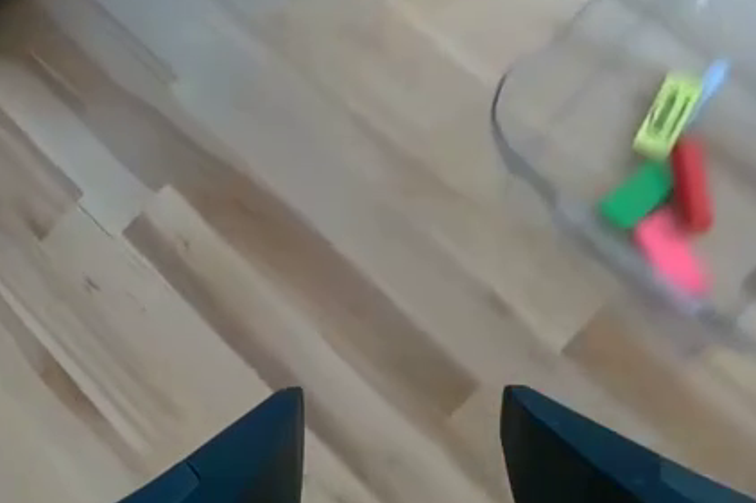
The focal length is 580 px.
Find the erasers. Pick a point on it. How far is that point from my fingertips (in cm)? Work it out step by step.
Where the fingertips would meet: pixel (411, 412), depth ≈ 10.9 cm
Erasers: pixel (661, 185), depth ≈ 31.8 cm
Forward = object depth - fingertip depth = 31.8 - 10.9 = 20.9 cm
Right of the fingertips ≈ 15.8 cm
Down from the fingertips ≈ -8.9 cm
Total distance = sqrt(forward^2 + right^2 + down^2) = sqrt(20.9^2 + 15.8^2 + (-8.9)^2) = 27.7 cm
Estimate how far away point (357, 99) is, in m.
0.367
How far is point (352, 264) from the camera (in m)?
0.353
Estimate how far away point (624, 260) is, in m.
0.329
